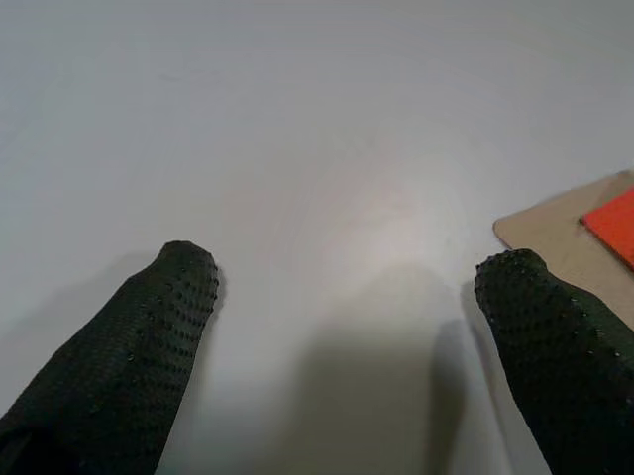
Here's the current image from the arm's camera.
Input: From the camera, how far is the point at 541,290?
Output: 7.7 centimetres.
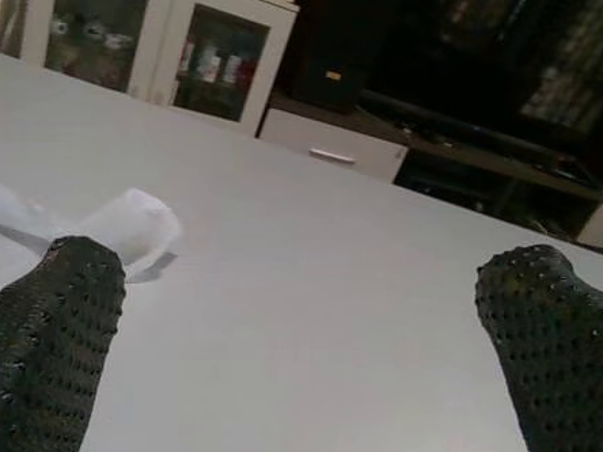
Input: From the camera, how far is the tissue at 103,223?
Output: 38.7 centimetres.
